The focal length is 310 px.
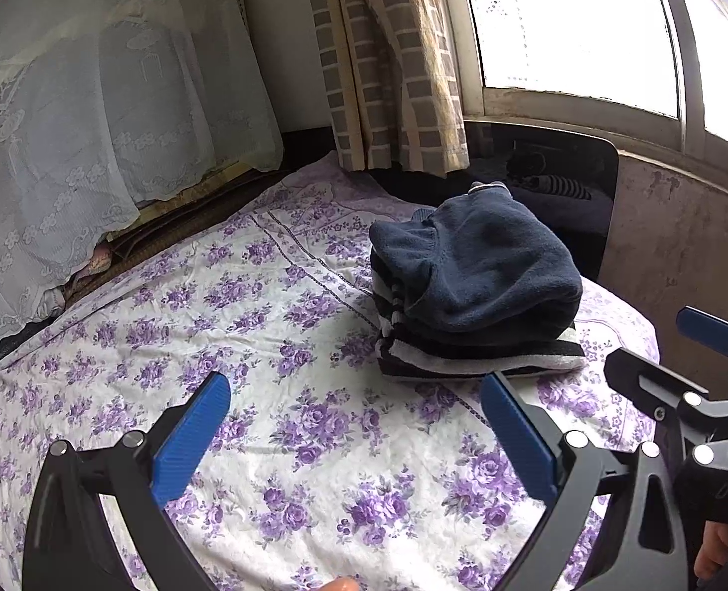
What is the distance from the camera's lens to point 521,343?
231 millimetres

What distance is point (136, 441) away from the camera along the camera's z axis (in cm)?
5.9

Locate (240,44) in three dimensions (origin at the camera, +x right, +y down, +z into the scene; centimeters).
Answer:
(-33.3, -68.8, 57.3)

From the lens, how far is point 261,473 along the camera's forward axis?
20.8 centimetres

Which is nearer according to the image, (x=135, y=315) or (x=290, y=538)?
(x=290, y=538)

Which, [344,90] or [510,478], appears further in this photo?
[344,90]

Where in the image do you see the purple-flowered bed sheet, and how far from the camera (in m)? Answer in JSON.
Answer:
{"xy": [269, 342], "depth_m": 0.342}

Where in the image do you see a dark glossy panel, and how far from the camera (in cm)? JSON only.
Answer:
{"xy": [558, 177], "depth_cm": 50.7}

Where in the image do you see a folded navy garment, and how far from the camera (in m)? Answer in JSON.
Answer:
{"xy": [484, 267], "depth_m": 0.253}

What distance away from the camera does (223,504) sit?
0.604 ft

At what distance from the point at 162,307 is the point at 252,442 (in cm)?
30.5

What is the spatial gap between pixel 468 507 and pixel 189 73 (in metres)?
0.914

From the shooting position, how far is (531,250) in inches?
8.78

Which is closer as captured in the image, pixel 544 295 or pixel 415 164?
pixel 544 295

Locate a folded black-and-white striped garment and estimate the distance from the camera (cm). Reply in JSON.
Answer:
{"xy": [479, 362], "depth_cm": 23.6}

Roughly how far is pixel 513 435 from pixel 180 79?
0.846m

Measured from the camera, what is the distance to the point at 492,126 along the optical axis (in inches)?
20.53

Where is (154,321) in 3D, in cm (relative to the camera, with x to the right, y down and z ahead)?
(-31.7, 4.1, 38.5)

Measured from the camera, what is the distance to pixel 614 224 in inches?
16.31

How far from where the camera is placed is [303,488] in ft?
0.645

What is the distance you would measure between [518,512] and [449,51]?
601 mm

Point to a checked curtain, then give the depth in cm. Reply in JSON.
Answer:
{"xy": [389, 63], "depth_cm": 42.0}

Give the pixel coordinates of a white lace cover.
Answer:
(85, 128)
